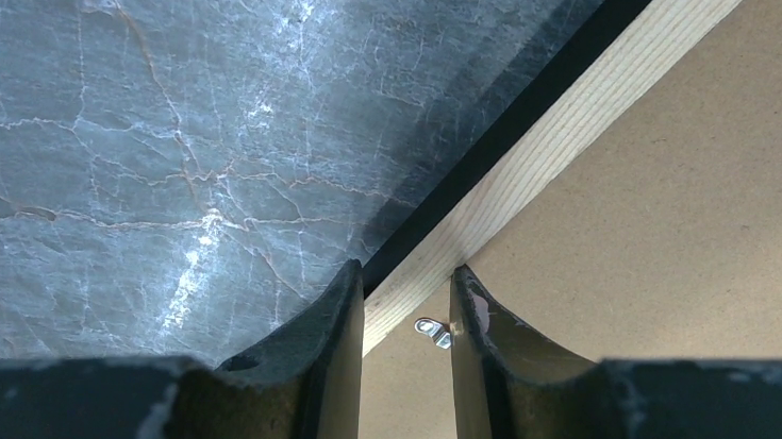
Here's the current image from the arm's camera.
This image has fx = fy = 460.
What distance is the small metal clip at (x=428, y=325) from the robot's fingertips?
33 mm
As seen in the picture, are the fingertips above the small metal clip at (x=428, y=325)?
yes
